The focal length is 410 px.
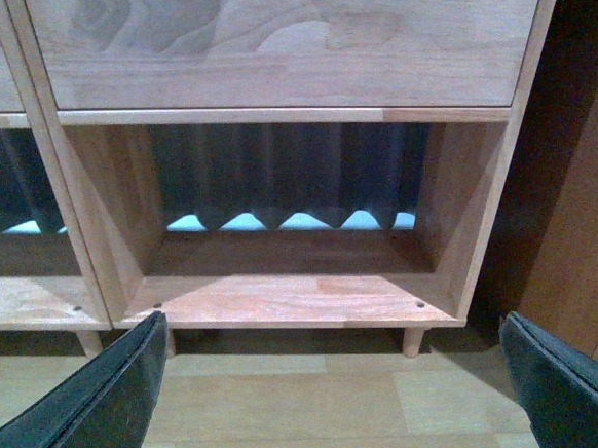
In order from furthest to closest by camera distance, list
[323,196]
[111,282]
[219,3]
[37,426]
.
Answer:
1. [323,196]
2. [111,282]
3. [219,3]
4. [37,426]

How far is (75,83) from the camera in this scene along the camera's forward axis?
0.472 metres

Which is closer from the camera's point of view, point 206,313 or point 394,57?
point 394,57

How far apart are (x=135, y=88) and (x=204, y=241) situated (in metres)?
0.486

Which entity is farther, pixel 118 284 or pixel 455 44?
pixel 118 284

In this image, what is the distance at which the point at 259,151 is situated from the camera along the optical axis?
0.865 metres

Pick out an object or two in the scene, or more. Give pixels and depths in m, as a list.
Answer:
- darker brown cabinet (586,243): 0.552 m

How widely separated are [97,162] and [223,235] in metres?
0.397

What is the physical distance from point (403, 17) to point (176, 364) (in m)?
0.686

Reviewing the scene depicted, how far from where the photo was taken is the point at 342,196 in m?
0.922

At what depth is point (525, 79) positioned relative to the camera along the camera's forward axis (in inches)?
18.61

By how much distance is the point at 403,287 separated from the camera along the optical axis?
777mm

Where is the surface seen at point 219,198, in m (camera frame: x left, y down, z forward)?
(0.179, -0.056, 0.924)

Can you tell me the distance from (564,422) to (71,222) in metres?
0.608

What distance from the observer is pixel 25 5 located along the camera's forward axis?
1.417ft

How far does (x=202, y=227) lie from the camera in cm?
95.0

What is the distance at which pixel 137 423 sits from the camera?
8.4 centimetres

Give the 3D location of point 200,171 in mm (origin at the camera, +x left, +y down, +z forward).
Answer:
(212, -114, 886)
